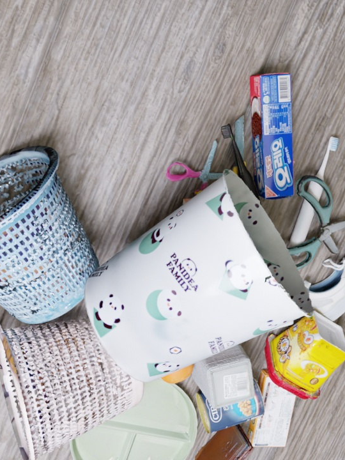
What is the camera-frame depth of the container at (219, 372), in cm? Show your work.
Opposite edges: (196, 384), (250, 361)
Real span parallel to the image plane ~ 10.4 cm
Span in the image = sqrt((250 - 196)**2 + (384 - 361)**2) = 59 px
Focal length ~ 590 px
Depth = focal length * real span / span in the image = 590 * 10.4 / 59 = 104.0 cm
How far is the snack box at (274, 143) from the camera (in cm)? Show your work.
Opposite edges: (270, 73), (273, 199)
Real span parallel to the image plane ~ 21.2 cm
Span in the image = sqrt((273 - 270)**2 + (199 - 73)**2) = 126 px
Depth = focal length * real span / span in the image = 590 * 21.2 / 126 = 99.3 cm
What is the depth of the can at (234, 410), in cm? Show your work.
Opposite edges: (198, 413), (263, 402)
Real span parallel to the image plane ~ 12.1 cm
Span in the image = sqrt((263 - 198)**2 + (413 - 402)**2) = 66 px
Depth = focal length * real span / span in the image = 590 * 12.1 / 66 = 108.2 cm
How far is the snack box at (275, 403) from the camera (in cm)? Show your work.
Opposite edges: (267, 373), (251, 445)
Real span parallel to the image plane ~ 14.1 cm
Span in the image = sqrt((267 - 251)**2 + (445 - 373)**2) = 74 px
Depth = focal length * real span / span in the image = 590 * 14.1 / 74 = 112.4 cm
